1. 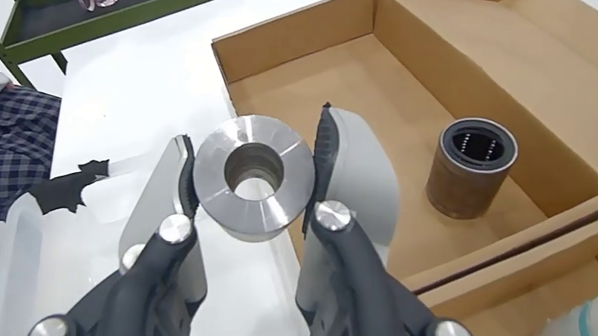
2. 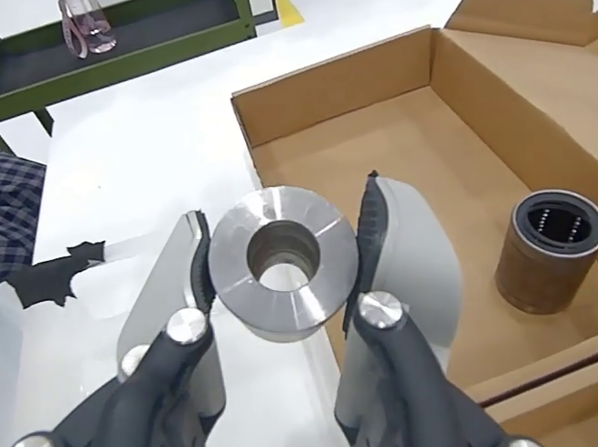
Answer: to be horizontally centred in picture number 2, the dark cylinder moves left.
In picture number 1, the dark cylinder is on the right.
